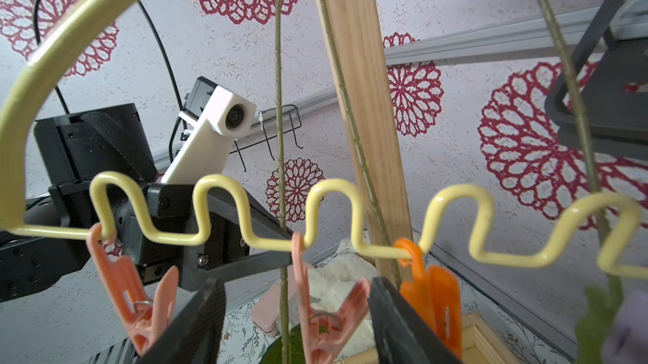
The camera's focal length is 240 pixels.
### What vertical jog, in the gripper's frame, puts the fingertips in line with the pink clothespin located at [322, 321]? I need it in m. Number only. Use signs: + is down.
0.032

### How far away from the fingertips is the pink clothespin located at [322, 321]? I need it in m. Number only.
0.035

